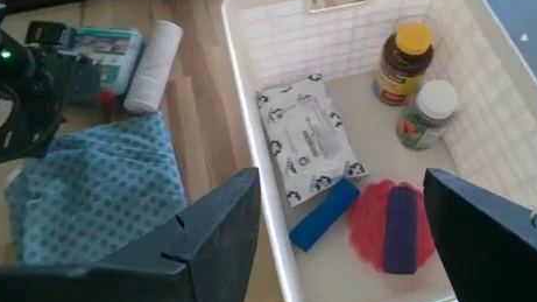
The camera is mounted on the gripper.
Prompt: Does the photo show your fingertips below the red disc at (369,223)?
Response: No.

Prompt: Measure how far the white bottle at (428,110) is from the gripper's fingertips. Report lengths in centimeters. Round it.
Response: 41 centimeters.

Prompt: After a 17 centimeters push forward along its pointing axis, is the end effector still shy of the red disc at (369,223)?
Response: Yes.

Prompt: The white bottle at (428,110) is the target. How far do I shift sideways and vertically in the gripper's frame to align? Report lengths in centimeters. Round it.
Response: 14 centimeters right and 11 centimeters down.

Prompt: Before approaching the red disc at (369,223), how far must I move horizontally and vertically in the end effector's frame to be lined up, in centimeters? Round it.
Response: 7 centimeters right and 26 centimeters down.

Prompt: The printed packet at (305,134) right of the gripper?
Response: No.

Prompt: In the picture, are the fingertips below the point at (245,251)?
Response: No.

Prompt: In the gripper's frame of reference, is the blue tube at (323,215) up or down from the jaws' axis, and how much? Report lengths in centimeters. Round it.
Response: 25 centimeters down.

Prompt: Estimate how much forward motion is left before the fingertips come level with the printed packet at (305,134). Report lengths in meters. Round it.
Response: 0.40 meters.

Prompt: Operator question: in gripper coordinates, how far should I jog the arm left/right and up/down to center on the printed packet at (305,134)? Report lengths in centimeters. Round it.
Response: 2 centimeters left and 16 centimeters down.

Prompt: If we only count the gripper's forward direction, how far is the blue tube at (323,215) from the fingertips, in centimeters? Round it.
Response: 34 centimeters.

